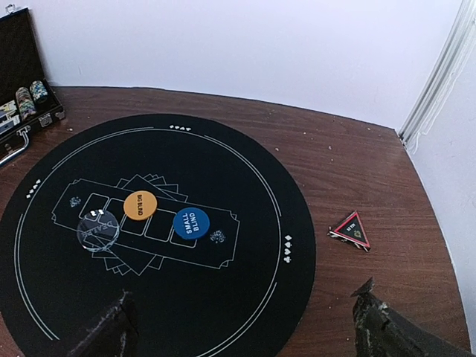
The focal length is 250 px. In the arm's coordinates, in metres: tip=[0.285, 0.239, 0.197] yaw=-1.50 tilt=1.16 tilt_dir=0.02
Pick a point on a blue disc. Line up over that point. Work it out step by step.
Blue disc: pixel (190, 221)
Spot straight below the gripper: (228, 346)
Offset right in the picture ≈ -0.053 m
Offset up in the picture ≈ 0.157 m
Picture right, in the arm's axes = (cos(yaw), sin(yaw)) = (cos(-1.50), sin(-1.50)) = (0.071, -0.997)
Picture up, in the arm's axes = (-sin(yaw), cos(yaw)) = (0.997, 0.071)
Move = offset right · picture right + offset up · picture up = -0.053 · (0.071, -0.997) + 0.157 · (0.997, 0.071) = (0.153, 0.064) m
New position = tip + move = (0.285, 0.239) + (0.153, 0.064) = (0.438, 0.303) m
Distance to move = √(0.153² + 0.064²) = 0.166 m
Already lined up (within 0.02 m)? 0.166 ≥ 0.02, so no
